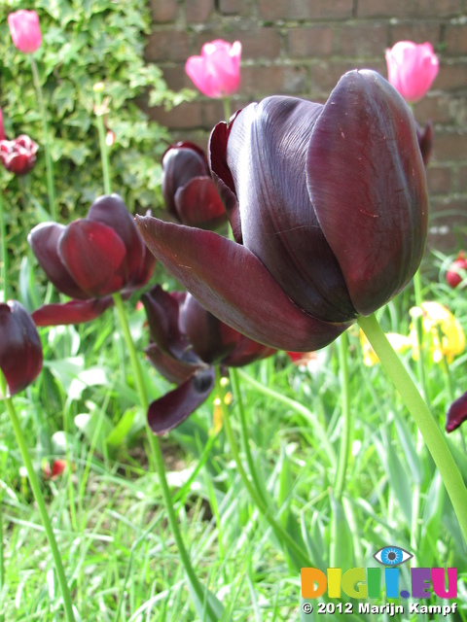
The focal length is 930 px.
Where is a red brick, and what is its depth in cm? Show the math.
Position in the image: (249, 42)
Edges: (197, 36), (280, 45)
Size in the image = sqrt((280 - 197)^2 + (45 - 36)^2) = 83 px
Real size: about 16.8 cm
Depth = focal length * real size / size in the image = 930 * 16.8 / 83 = 188.2 cm
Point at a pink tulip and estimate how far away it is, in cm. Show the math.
Position in the image: (412, 69)
Edges: (409, 41), (414, 101)
Size in the image = sqrt((414 - 409)^2 + (101 - 41)^2) = 60 px
Real size: about 6.6 cm
Depth = focal length * real size / size in the image = 930 * 6.6 / 60 = 102.3 cm
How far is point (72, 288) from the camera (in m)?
0.771
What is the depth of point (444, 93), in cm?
193.3
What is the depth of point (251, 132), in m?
0.549
